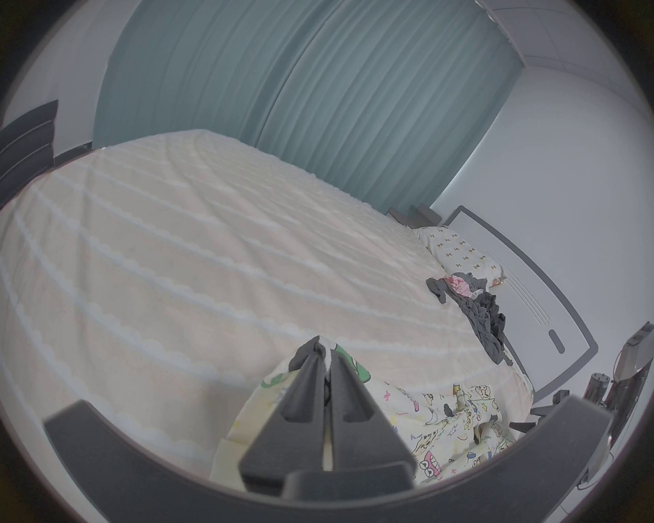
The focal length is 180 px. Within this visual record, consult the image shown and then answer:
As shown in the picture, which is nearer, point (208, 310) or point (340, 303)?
point (208, 310)

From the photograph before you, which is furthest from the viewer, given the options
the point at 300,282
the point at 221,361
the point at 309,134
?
the point at 309,134

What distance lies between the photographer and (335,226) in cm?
56.4

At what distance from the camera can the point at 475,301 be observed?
0.696 m

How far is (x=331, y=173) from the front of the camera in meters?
1.314

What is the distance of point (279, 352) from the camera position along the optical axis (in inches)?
7.59

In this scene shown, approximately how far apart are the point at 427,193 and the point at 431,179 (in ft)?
0.510

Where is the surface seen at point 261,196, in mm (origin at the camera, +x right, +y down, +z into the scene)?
(-179, -180, 461)

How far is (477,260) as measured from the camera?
94.5cm

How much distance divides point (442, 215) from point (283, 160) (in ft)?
4.915

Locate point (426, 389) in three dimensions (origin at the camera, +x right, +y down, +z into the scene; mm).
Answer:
(180, 228, 245)

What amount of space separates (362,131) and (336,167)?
34.8 cm

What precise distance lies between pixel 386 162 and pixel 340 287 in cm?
137.4

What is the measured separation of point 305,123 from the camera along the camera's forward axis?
1040mm

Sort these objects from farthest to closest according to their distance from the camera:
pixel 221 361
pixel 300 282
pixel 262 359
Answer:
pixel 300 282, pixel 262 359, pixel 221 361

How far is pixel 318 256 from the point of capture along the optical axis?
0.380 m

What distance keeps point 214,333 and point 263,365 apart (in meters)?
0.065

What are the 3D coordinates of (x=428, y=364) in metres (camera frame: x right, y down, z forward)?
(0.207, 0.207, 0.295)

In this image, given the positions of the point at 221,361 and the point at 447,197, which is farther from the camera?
the point at 447,197

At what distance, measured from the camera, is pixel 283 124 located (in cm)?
102.4

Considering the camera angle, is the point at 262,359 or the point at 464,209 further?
the point at 464,209

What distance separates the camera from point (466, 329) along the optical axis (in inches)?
20.96

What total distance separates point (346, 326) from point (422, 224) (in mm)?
1627
